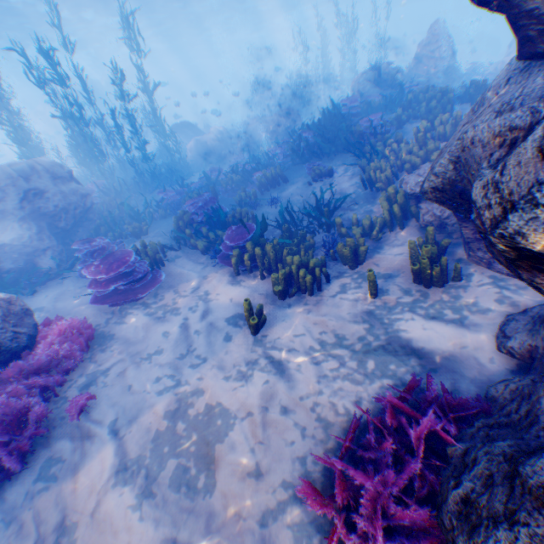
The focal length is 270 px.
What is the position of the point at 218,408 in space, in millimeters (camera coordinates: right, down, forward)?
(-728, 1869, 3727)

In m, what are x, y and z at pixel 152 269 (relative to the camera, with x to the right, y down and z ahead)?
(-3.06, -0.08, 6.96)

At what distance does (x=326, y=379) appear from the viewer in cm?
381

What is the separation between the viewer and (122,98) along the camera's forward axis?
1170cm

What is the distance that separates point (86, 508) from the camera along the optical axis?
3.13m

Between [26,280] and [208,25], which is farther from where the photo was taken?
[208,25]

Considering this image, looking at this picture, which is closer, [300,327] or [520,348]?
[520,348]

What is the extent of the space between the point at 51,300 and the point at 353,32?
26.5m

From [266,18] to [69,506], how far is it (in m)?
58.4

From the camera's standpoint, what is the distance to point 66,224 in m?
8.34

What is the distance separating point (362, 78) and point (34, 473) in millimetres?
17211

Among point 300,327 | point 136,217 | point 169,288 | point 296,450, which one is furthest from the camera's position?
point 136,217

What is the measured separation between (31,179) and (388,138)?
1055cm

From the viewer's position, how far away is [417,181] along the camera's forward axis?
5.37 m

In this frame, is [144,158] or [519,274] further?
[144,158]

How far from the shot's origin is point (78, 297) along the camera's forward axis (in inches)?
270

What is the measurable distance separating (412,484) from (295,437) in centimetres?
127

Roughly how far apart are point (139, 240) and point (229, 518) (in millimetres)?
8414

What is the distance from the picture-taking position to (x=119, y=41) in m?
37.7

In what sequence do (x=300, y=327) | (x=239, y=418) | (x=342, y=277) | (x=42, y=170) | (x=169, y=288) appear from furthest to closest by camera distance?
(x=42, y=170), (x=169, y=288), (x=342, y=277), (x=300, y=327), (x=239, y=418)

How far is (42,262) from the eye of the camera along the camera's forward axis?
25.2ft

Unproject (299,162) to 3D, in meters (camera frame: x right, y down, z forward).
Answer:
(1.14, -4.52, 11.25)

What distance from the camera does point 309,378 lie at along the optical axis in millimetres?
3873
